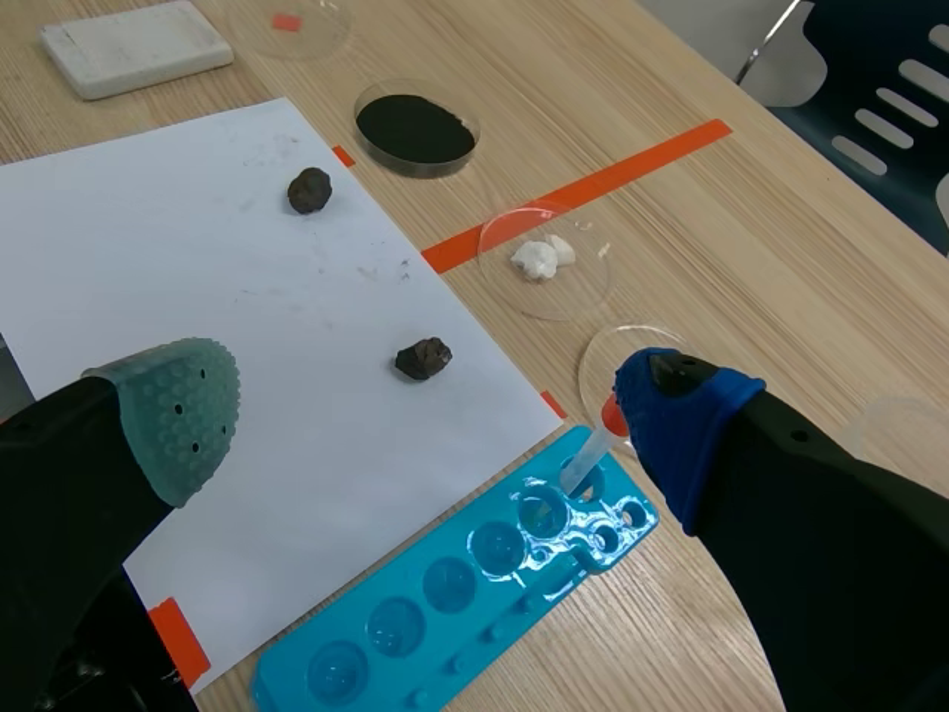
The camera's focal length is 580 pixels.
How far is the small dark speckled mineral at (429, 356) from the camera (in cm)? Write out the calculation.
Real span ~ 2.8 cm
Edge pixels: (401, 371), (449, 347)
Span in the image = sqrt((449 - 401)**2 + (371 - 347)**2) = 54 px
Depth = focal length * real span / span in the image = 580 * 2.8 / 54 = 30.1 cm
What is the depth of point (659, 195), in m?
0.435
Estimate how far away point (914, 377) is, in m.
0.397
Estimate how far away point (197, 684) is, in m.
0.226
